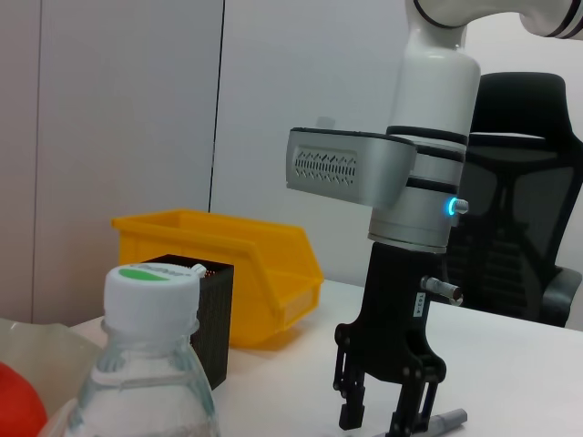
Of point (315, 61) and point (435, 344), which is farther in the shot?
point (315, 61)

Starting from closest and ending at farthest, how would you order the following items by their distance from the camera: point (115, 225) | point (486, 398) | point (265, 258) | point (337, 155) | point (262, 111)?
point (337, 155)
point (486, 398)
point (115, 225)
point (265, 258)
point (262, 111)

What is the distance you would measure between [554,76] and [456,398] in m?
1.419

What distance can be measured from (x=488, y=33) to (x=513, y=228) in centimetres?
66.1

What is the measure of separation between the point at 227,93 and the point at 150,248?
41.1cm

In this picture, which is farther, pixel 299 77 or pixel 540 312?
pixel 540 312

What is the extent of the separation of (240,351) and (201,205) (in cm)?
40.4

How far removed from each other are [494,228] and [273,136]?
1038mm

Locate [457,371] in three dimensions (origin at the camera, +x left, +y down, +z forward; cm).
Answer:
(-18.1, 15.9, 58.5)

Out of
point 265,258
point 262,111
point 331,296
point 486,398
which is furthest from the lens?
point 262,111

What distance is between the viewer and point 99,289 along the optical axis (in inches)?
28.54

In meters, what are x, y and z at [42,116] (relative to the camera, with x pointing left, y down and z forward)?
(0.260, -0.111, 0.599)

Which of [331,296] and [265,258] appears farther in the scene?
[331,296]

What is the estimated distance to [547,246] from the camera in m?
1.597

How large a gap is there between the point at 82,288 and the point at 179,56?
36.2cm

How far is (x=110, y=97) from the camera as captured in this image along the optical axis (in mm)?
694

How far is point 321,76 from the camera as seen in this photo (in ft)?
2.927

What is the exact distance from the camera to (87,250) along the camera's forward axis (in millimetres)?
694

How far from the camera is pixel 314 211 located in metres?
0.931

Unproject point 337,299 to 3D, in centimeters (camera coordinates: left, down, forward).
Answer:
(-7.7, 11.5, 81.4)

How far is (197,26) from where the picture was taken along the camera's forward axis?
2.793ft

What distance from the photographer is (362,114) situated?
2.902 feet

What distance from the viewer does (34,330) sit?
1.493 feet
